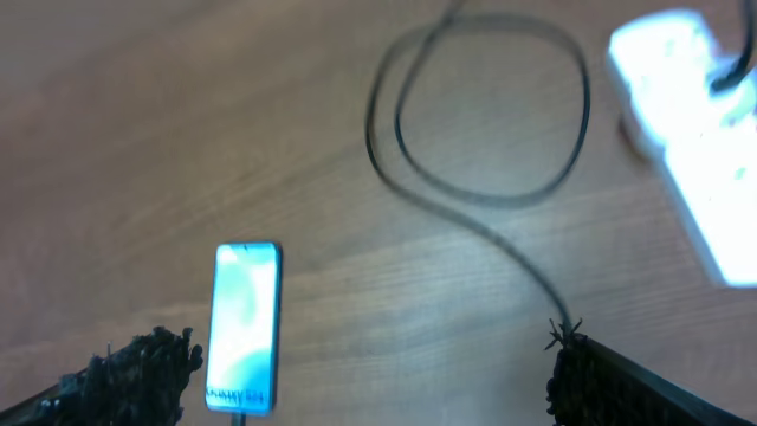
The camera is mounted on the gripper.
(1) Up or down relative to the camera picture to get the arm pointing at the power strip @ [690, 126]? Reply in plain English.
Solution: Head up to aim at the power strip @ [690, 126].
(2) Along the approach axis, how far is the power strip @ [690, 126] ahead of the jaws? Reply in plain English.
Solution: That'd be 0.184 m.
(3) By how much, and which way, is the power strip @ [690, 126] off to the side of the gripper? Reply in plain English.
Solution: Roughly 0.209 m right for the power strip @ [690, 126].
